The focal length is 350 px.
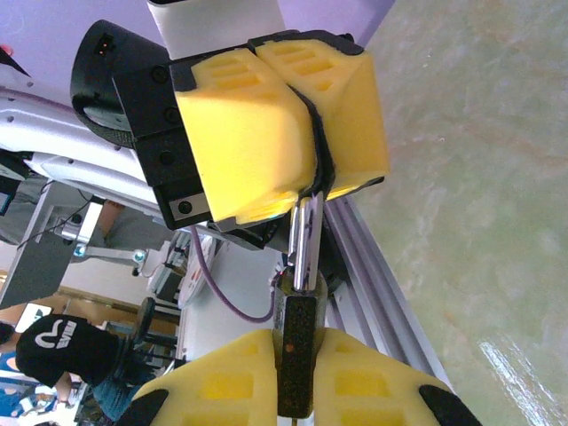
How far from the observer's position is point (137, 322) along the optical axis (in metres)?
2.465

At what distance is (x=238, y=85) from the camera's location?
8.6 cm

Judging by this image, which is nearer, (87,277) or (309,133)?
(309,133)

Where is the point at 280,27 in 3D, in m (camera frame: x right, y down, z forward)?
(-0.003, -0.081, 0.150)

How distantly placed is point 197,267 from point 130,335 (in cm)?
204.5

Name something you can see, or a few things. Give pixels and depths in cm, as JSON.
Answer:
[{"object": "key", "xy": [297, 319], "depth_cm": 7.6}]

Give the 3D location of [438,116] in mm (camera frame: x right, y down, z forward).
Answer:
(153, -97, 345)

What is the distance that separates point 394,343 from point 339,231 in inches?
6.42

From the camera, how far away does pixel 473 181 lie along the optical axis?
0.280 meters

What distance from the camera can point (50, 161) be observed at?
13.55 inches

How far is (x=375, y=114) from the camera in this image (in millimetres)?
86

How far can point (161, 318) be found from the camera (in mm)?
3071

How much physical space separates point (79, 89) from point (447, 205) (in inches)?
11.06

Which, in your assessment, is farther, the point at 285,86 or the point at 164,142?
the point at 164,142

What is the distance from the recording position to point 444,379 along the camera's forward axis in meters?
0.241

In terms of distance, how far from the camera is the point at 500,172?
26.3cm

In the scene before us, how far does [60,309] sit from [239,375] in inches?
151.77

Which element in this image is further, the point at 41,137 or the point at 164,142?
the point at 41,137
